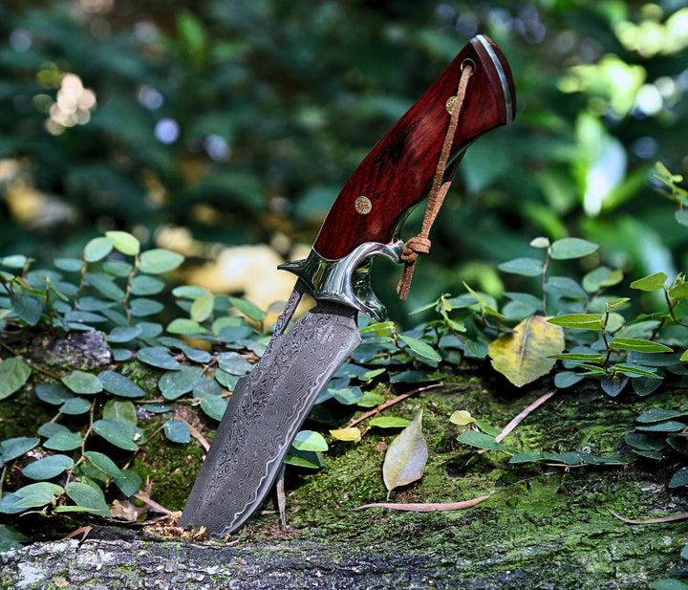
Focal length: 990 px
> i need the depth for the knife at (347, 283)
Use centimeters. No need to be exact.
43 centimeters
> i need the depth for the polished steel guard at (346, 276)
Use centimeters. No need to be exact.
43 centimeters
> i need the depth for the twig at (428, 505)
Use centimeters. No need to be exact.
41 centimeters
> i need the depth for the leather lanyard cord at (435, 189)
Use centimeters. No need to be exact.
43 centimeters
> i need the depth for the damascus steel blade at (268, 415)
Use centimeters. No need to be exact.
43 centimeters
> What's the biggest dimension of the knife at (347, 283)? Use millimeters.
246 millimeters
